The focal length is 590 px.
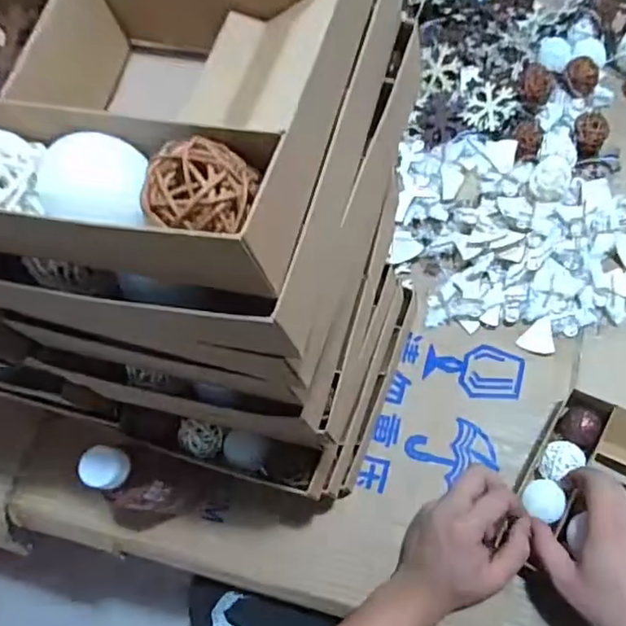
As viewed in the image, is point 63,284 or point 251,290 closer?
point 251,290

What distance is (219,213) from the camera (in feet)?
0.696

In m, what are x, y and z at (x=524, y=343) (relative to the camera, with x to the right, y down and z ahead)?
(0.217, 0.033, 0.573)

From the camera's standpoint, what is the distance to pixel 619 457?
501mm

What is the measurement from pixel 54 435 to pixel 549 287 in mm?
506

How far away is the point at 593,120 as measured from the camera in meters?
0.643

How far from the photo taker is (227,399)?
0.381 meters

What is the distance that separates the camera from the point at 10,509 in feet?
2.039

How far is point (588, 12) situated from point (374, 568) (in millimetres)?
669

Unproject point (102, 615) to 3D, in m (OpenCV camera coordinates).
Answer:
(-0.412, 0.617, 1.220)

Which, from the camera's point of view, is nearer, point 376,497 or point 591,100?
point 376,497

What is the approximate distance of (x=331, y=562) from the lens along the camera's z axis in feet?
1.794

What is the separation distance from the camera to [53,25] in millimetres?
264

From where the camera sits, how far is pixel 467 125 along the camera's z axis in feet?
2.221

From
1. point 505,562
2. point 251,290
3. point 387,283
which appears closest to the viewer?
point 251,290

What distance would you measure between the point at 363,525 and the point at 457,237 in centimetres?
31.3

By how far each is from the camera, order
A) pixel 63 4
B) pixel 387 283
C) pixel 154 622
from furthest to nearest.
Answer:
pixel 154 622 → pixel 387 283 → pixel 63 4

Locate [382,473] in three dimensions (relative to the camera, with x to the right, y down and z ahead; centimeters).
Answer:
(6.9, 15.6, 55.2)

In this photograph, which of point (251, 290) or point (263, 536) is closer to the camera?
point (251, 290)

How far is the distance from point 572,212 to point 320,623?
1.605 feet

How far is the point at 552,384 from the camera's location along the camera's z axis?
21.67 inches

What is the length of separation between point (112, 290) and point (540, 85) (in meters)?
0.548

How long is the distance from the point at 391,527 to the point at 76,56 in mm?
432
